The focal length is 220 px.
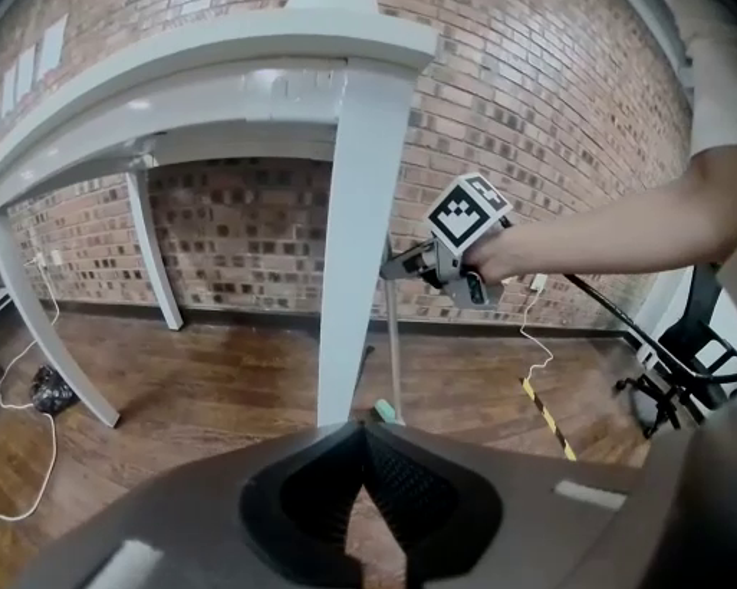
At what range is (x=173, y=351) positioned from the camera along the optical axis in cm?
68.7

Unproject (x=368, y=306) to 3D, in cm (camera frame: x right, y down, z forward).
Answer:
(0.0, 1.2, 21.8)

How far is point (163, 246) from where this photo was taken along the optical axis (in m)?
0.663

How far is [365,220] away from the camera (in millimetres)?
174

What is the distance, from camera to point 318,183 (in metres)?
0.666

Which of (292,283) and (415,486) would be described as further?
(292,283)

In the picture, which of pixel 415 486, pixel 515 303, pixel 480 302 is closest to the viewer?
pixel 415 486

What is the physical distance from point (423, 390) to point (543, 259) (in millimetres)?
699

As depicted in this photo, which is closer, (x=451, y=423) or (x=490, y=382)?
(x=451, y=423)

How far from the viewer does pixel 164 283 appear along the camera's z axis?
687 millimetres

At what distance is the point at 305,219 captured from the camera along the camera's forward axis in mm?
720

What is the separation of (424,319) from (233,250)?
0.870 meters

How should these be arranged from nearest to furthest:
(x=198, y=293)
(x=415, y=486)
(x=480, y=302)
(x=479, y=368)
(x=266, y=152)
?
(x=415, y=486)
(x=480, y=302)
(x=266, y=152)
(x=198, y=293)
(x=479, y=368)

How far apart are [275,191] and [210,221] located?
270 mm

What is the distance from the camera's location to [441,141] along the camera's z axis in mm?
648

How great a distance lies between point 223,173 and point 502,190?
101.0 centimetres

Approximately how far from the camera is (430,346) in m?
0.996

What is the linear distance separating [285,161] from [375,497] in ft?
2.625

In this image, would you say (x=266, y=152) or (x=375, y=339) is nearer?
(x=266, y=152)

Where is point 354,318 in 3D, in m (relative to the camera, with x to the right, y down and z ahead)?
(-0.015, 0.025, 0.223)

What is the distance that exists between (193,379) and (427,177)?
109.7 centimetres

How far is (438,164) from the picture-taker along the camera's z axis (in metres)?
0.686

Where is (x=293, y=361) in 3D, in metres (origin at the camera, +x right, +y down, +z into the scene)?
(-0.291, 0.258, 0.787)
